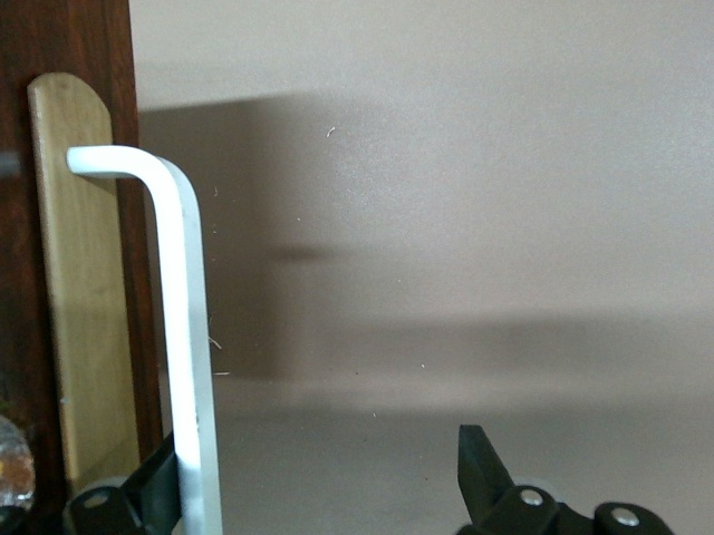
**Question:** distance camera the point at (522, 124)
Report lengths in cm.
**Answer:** It's about 24.3 cm away.

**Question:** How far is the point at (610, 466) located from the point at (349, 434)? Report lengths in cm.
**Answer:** I get 15.7 cm.

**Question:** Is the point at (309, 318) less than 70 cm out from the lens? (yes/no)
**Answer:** yes

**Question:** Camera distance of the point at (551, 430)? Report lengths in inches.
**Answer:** Around 10.1 in.

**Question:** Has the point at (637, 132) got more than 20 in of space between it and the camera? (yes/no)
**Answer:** no

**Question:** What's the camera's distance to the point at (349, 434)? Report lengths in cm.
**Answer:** Depth: 27.2 cm.

